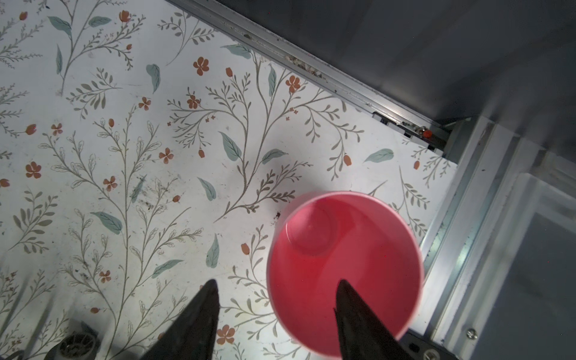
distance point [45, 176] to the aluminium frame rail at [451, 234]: 41.8 centimetres
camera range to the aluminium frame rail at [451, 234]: 20.4 centimetres
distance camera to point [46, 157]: 20.7 centimetres
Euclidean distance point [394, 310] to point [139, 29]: 31.2 centimetres
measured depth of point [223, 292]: 20.3 centimetres
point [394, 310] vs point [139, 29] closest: point [394, 310]
